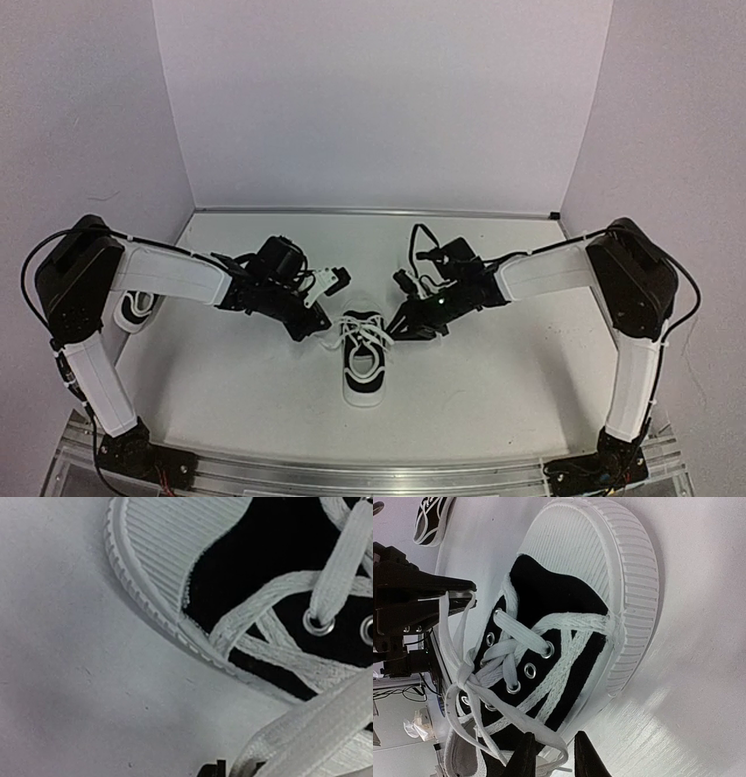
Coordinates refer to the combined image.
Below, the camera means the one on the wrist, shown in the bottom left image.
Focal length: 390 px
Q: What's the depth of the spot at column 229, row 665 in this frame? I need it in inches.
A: 4.6 in
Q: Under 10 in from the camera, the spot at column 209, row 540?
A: Yep
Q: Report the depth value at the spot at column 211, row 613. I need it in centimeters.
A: 11.4 cm
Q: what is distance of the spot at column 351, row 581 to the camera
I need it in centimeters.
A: 9.8 cm
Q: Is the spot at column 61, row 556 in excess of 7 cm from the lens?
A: Yep
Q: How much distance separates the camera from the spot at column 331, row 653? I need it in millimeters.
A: 98 mm
